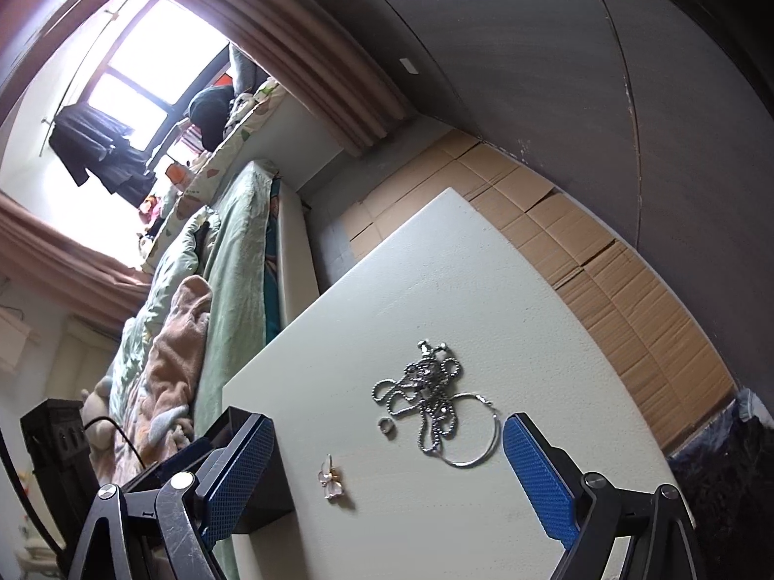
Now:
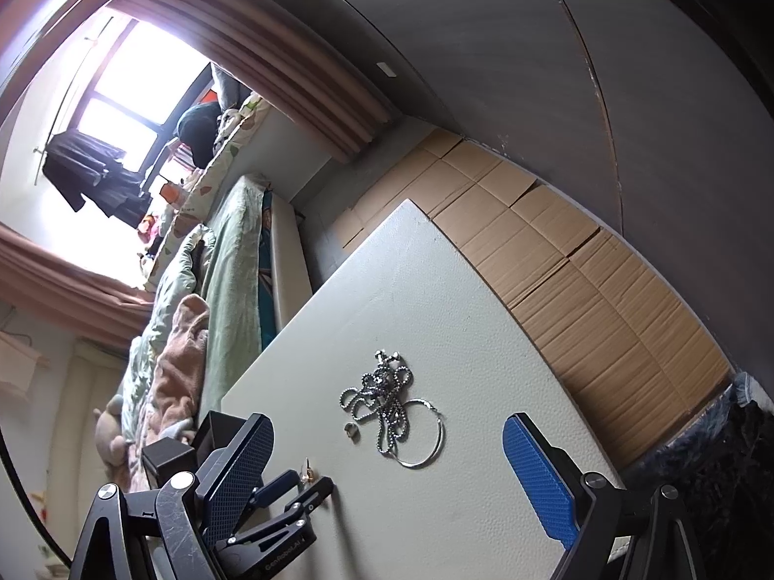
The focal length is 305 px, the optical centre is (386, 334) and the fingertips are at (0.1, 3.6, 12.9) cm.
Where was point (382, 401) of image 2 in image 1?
[427, 394]
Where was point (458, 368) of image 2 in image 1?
[516, 361]
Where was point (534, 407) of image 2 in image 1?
[599, 402]
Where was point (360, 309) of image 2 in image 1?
[397, 296]
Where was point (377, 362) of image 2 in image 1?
[421, 352]
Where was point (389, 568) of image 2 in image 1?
[423, 573]
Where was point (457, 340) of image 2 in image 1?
[514, 332]
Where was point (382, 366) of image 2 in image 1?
[428, 357]
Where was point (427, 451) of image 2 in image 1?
[479, 449]
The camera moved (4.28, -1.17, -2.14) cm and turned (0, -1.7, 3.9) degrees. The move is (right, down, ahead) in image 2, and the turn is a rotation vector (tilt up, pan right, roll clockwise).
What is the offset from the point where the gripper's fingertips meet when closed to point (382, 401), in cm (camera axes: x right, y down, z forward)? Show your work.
In image 1: (427, 394)
Lens distortion: small
Without the rotation = (427, 394) rotated by (0, 1.7, -3.9) degrees = (440, 391)
Shift in x = 440 − 382 = 58 px
Pixels from centre = 440 − 386 = 54 px
Depth = (focal length × move right − pixels from centre × move ahead) ÷ shift = (305 × 4.28 − 54 × (-2.14)) ÷ 58 = (1305.4 − (-115.56)) ÷ 58 = 1420.96 ÷ 58 = 24.5 cm
Right of the camera = (x − centre x) × depth ÷ focal length = (382 − 386) × 24.5 ÷ 305 = -0.3 cm
Down from the camera = (y − centre y) × depth ÷ focal length = (401 − 334) × 24.5 ÷ 305 = 5.4 cm
Offset = (right, down, depth) − fingertips = (-0.3, 5.4, 24.5) − (0.1, 3.6, 12.9) = (-0.4, 1.8, 11.6) cm
Is that point where the fingertips would close? no
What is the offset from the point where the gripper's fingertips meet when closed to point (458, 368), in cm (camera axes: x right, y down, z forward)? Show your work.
In image 1: (516, 361)
Lens distortion: too large to triangulate
Estimated depth ≈ 20.9 cm
Right of the camera ≈ 5.1 cm
Down from the camera ≈ 2.4 cm
Offset = (right, down, depth) − fingertips = (5.1, 2.4, 20.9) − (0.1, 3.6, 12.9) = (5.0, -1.2, 8.0) cm
Is that point where the fingertips would close? no
